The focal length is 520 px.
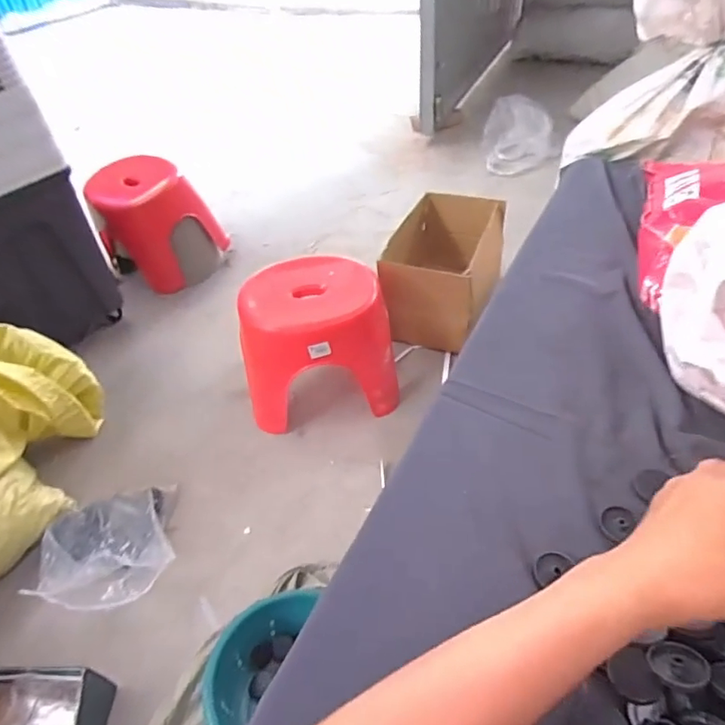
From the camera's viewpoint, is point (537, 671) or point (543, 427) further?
point (543, 427)

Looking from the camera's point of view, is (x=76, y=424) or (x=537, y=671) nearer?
(x=537, y=671)

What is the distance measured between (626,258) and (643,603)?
1.741 feet

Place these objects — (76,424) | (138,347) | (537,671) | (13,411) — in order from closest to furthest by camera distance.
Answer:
(537,671) → (13,411) → (76,424) → (138,347)

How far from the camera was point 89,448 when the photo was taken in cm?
124.9

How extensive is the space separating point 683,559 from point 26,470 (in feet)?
3.685

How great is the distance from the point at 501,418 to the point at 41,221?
1365 mm

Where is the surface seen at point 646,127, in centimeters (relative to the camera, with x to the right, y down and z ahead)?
(45.4, -37.4, 82.3)

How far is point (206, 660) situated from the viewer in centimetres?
74.8

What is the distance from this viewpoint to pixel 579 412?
504 millimetres

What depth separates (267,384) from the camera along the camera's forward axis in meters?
1.084

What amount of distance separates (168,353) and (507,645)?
1.389 metres

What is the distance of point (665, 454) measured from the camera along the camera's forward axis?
0.464 metres

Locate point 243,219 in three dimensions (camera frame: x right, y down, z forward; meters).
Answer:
(-0.428, -0.511, 1.847)

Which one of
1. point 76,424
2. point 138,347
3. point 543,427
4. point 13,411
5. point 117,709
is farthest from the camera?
point 138,347

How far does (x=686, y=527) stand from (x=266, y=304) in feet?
2.936

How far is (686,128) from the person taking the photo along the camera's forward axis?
2.646ft

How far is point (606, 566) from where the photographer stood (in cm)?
28.7

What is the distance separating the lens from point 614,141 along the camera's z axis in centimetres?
86.0

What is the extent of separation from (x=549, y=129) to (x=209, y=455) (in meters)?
1.836

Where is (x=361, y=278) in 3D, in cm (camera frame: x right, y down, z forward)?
(-0.2, -17.7, 108.5)

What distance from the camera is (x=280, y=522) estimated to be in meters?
1.010

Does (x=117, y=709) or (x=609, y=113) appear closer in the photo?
(x=117, y=709)
